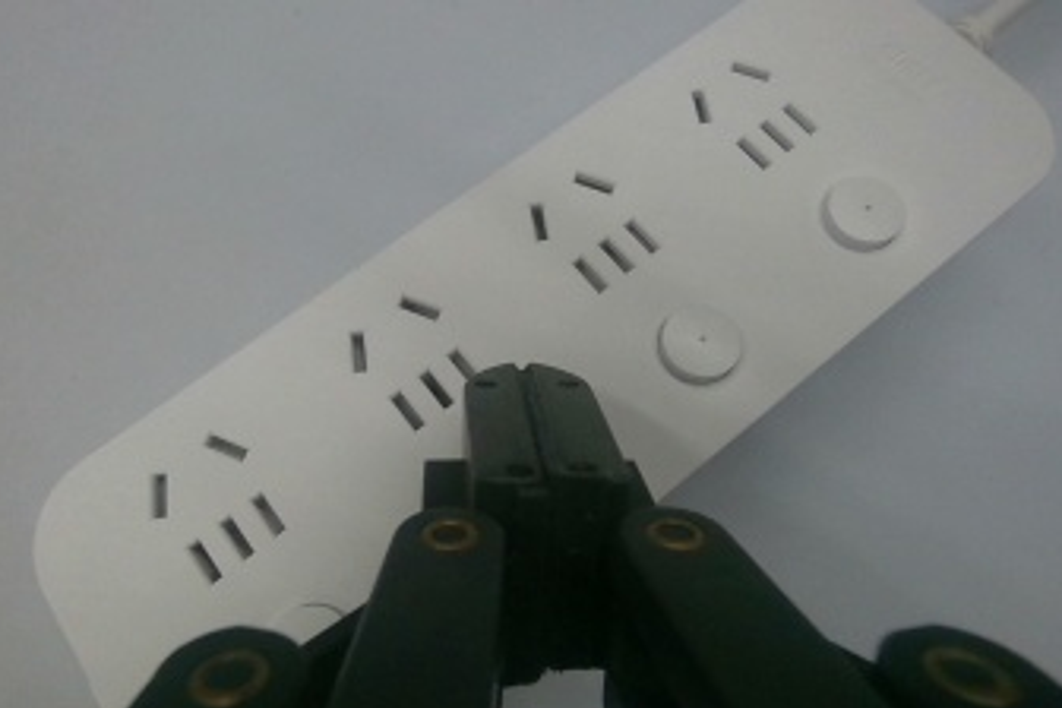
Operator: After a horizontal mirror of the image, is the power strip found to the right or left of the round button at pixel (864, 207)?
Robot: right
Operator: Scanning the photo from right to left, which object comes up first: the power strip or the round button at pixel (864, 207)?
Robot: the round button
